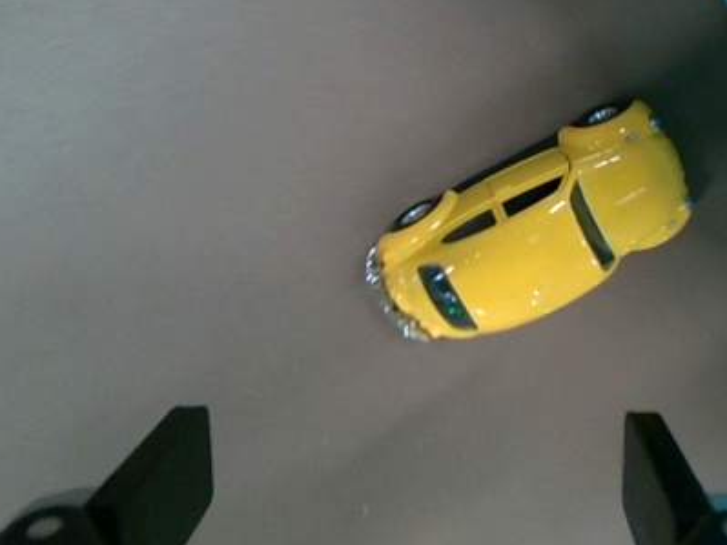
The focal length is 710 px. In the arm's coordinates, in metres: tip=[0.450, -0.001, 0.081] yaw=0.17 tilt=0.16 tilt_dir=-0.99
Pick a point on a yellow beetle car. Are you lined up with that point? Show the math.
Yellow beetle car: pixel (531, 243)
Going straight down, the gripper lands at: (421, 310)
Offset right in the image ≈ 0.033 m
Offset up in the image ≈ 0.024 m
Image right, in the arm's axes = (cos(yaw), sin(yaw)) = (cos(0.17), sin(0.17)) = (0.986, 0.169)
Image up, in the arm's axes = (-sin(yaw), cos(yaw)) = (-0.169, 0.986)
Move = offset right × image right + offset up × image up = 0.033 × (0.986, 0.169) + 0.024 × (-0.169, 0.986) = (0.028, 0.029) m
New position = tip + move = (0.450, -0.001) + (0.028, 0.029) = (0.478, 0.028) m
Length of the move = √(0.028² + 0.029²) = 0.040 m
Lined up (within 0.02 m)? 0.040 ≥ 0.02, so no
